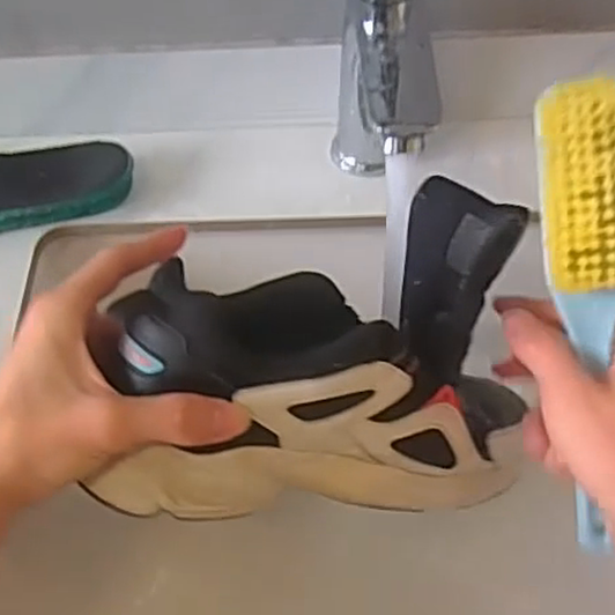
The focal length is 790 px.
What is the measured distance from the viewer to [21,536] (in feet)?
1.299

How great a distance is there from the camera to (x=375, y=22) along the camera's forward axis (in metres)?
0.466

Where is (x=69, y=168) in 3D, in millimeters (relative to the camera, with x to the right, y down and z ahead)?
(-158, -91, 519)

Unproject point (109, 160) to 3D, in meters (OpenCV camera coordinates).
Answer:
(-0.133, -0.097, 0.525)

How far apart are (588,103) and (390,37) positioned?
14.9 cm

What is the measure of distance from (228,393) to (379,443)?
9.8 centimetres

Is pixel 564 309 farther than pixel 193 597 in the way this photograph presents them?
No

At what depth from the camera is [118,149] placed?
529mm

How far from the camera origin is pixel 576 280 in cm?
36.8

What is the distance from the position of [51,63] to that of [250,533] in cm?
34.3

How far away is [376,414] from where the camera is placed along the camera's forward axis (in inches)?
15.87

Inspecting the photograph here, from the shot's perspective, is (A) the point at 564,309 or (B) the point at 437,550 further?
(B) the point at 437,550

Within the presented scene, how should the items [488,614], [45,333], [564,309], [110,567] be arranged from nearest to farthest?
[45,333]
[564,309]
[110,567]
[488,614]

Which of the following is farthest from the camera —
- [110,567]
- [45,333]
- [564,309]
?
[110,567]

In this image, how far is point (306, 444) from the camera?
1.290 ft

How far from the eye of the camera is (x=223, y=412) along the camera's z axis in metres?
0.355

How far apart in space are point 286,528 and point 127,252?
0.210 m

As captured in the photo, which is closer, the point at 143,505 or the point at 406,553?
the point at 143,505

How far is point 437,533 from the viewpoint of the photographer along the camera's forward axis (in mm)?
503

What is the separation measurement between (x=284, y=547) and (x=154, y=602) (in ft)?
0.298

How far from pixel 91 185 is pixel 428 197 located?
221 millimetres

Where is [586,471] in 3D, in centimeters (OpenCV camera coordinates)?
(12.3, 7.4, 36.0)

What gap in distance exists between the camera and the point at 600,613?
47.1 cm
